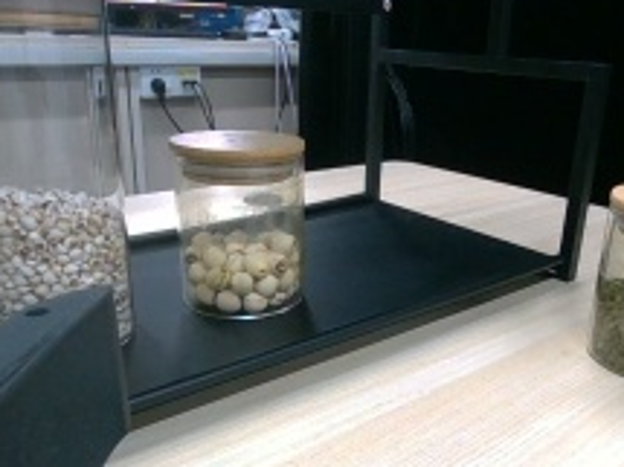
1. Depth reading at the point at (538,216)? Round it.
The z-distance from the camera to the point at (538,216) is 56 centimeters.
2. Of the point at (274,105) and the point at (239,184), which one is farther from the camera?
From the camera's viewpoint, the farther of the point at (239,184) and the point at (274,105) is the point at (274,105).
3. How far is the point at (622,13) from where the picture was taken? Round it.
The point at (622,13) lies at roughly 83 centimeters from the camera.
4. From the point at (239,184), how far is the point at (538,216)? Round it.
The actual distance between the point at (239,184) and the point at (538,216) is close to 34 centimeters.
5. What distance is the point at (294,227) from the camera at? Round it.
The distance between the lens and the point at (294,227) is 35 centimeters.
